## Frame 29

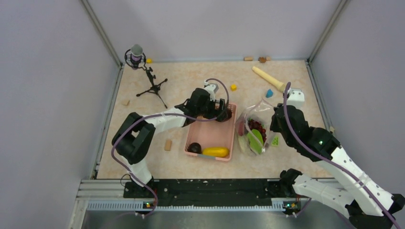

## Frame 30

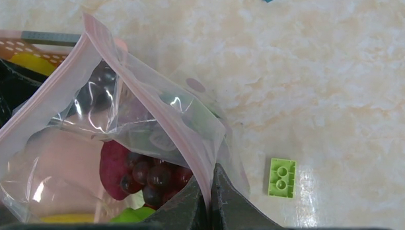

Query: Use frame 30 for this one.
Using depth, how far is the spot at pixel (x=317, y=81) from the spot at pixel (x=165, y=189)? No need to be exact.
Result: 11 inches
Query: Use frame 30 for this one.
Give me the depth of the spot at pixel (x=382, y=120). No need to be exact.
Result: 14 inches
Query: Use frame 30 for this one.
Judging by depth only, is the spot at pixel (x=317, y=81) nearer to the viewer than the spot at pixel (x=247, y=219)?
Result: nope
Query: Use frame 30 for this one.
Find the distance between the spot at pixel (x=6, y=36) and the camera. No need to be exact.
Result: 15 inches
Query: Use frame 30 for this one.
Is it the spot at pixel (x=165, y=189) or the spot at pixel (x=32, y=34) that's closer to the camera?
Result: the spot at pixel (x=165, y=189)
